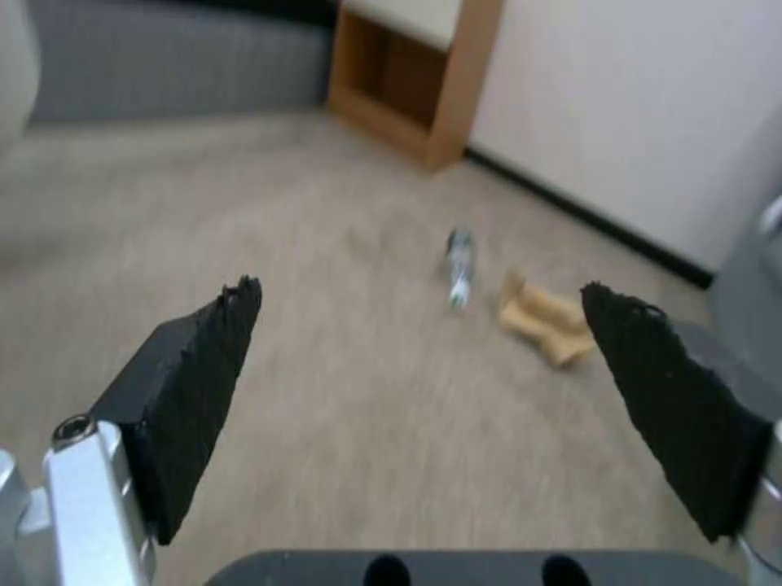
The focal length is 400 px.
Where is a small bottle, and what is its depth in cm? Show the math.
Location: (460, 253)
Edge pixels: (460, 228), (460, 308)
Size in pixels = 308 − 228 = 80 px
Physical size ≈ 14.6 cm
Distance from the camera = focal length × physical size / size in pixels = 400 × 14.6 / 80 = 73.0 cm
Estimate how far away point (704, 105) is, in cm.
107.4
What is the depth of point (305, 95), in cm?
126.9
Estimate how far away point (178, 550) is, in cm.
32.3
